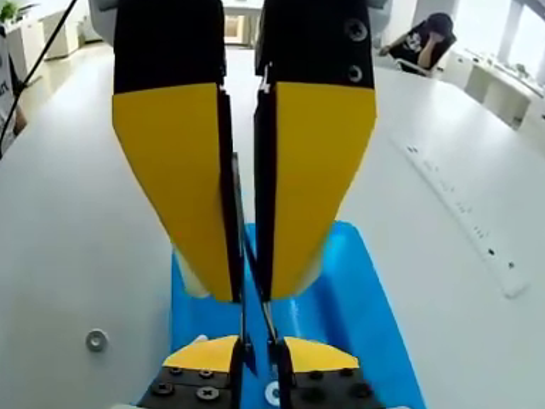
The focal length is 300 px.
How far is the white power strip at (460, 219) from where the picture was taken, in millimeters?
311 mm or so.
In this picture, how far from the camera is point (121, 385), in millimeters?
That's 145 mm.
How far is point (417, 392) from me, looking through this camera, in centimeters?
11.8 cm, roughly.
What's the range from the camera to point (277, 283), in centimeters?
Depth: 6.5 cm.
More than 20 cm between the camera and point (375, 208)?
Yes.
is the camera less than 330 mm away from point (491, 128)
No.
